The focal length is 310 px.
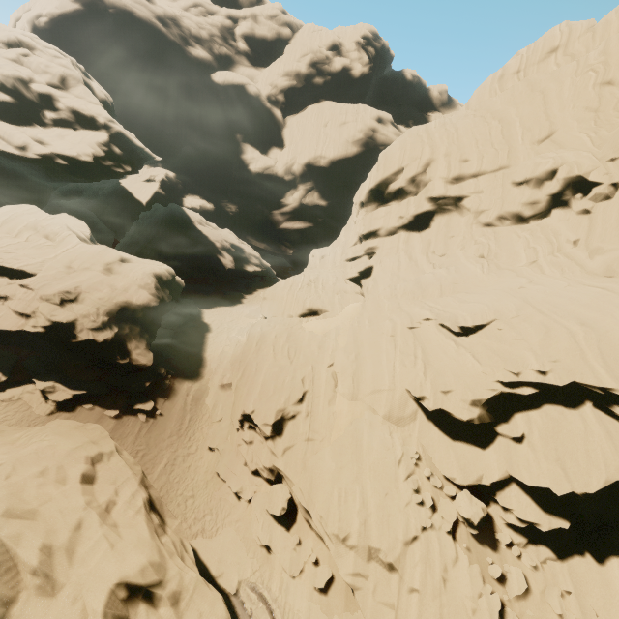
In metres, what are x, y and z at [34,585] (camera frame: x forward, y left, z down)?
(7.38, 6.56, 6.58)

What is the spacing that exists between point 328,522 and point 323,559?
218cm

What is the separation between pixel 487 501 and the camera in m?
14.0

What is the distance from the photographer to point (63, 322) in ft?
60.5

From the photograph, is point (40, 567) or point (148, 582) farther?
point (148, 582)

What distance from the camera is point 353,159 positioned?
233ft

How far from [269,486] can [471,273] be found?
1985 centimetres

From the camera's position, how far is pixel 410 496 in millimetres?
13750

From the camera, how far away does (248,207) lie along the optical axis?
7206cm

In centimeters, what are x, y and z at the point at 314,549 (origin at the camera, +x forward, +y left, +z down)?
(1436, -25, 1115)

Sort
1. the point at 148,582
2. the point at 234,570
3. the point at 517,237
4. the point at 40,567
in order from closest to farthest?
the point at 40,567 < the point at 148,582 < the point at 234,570 < the point at 517,237

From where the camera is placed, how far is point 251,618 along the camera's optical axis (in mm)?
12297

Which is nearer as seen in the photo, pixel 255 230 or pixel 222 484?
pixel 222 484

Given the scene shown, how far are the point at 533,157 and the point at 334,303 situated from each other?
19073 mm

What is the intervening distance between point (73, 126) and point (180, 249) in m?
17.2

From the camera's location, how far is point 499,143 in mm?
27359

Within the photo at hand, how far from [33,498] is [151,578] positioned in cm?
414

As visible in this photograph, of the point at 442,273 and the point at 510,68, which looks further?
the point at 510,68

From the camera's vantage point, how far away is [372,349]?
2047 cm

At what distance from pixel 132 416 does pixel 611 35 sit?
165 ft

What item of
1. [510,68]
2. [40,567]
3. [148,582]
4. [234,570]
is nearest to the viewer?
[40,567]

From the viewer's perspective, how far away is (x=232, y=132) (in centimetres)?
7731

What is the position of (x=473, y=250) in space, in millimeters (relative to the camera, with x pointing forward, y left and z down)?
(25547, -13532, -4830)
